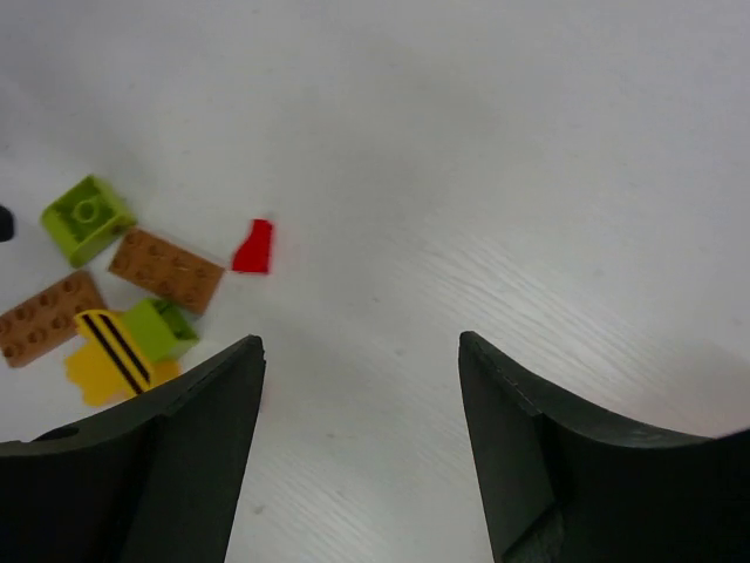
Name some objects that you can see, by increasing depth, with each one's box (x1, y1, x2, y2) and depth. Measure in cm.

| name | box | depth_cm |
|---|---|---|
| green toy block | [121, 298, 199, 362] | 25.0 |
| green toy block | [41, 176, 136, 267] | 26.6 |
| red plastic piece | [231, 219, 273, 274] | 27.1 |
| brown toy brick | [0, 271, 105, 367] | 27.3 |
| brown toy brick | [109, 228, 224, 314] | 27.5 |

